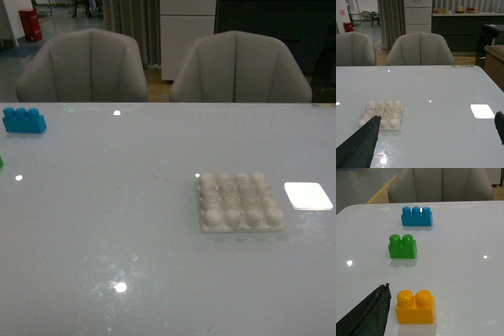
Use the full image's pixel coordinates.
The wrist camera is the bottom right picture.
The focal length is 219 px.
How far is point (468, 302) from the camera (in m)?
0.42
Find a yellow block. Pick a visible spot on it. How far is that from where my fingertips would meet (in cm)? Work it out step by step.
Where the fingertips would meet: pixel (472, 281), depth ≈ 10.2 cm
Yellow block: pixel (415, 306), depth ≈ 36.5 cm
Forward = object depth - fingertip depth = 36.5 - 10.2 = 26.3 cm
Right of the fingertips ≈ -7.1 cm
Down from the fingertips ≈ 9.8 cm
Total distance = √(forward² + right² + down²) = √(26.3² + (-7.1)² + 9.8²) = 29.0 cm
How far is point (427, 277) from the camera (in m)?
0.49
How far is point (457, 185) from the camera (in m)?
1.02
